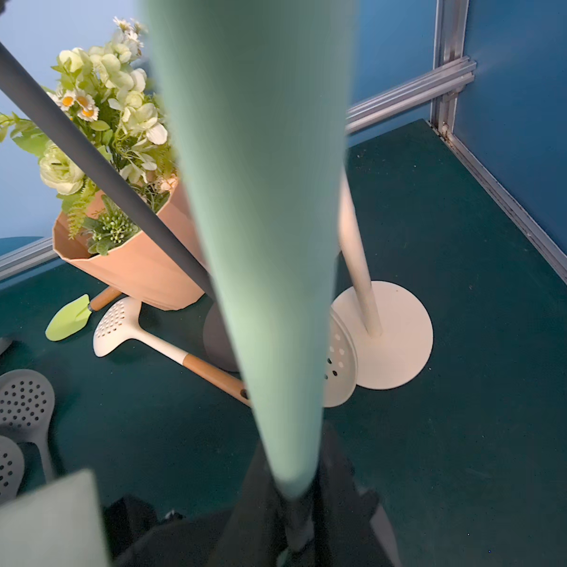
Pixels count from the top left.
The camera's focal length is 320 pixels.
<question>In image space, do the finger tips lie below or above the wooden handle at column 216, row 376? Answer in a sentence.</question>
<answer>The finger tips appear below the wooden handle at column 216, row 376 in the photo.</answer>
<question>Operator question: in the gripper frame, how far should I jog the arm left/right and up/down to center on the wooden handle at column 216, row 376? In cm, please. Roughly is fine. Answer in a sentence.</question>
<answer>The in-plane displacement from the gripper axis to the wooden handle at column 216, row 376 amounts to 10 cm left and 23 cm down.</answer>
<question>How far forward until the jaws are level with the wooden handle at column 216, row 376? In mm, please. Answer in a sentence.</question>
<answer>Only counting the approach direction, the wooden handle at column 216, row 376 is forward of the fingertip plane by 260 mm.</answer>
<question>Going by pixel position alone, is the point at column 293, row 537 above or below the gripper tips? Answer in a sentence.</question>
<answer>The point at column 293, row 537 appears below the gripper tips in the camera image.</answer>
